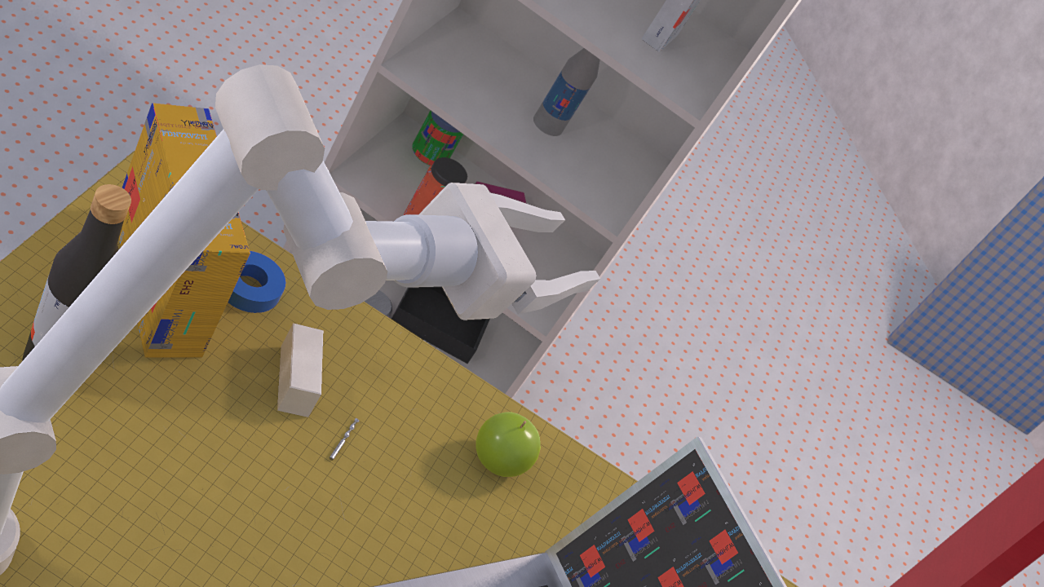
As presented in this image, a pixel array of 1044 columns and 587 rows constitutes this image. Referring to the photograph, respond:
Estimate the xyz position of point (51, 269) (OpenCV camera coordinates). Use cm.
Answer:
(-41.3, -2.1, 121.4)

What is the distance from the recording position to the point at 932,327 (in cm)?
352.6

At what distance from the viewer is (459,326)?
9.552ft

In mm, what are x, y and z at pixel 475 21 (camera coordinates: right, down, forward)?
(-90, -522, 2652)

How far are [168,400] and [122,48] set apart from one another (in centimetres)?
189.9

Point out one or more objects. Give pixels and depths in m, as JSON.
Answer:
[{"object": "block", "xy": [300, 370], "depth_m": 1.384}]

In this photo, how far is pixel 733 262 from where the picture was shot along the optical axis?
353.5 cm

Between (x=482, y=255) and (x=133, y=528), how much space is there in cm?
44.8

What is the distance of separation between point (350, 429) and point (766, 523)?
1731mm

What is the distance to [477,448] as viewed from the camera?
144.5 centimetres

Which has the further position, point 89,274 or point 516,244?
point 89,274

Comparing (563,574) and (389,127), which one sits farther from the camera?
(389,127)

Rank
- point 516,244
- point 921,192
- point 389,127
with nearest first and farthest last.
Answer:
point 516,244 < point 389,127 < point 921,192

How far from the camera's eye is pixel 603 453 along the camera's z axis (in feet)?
9.444

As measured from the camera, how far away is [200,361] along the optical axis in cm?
138.9

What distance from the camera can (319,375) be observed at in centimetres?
139.1

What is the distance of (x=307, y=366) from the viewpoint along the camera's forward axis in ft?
4.567

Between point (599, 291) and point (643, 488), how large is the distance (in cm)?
187.5
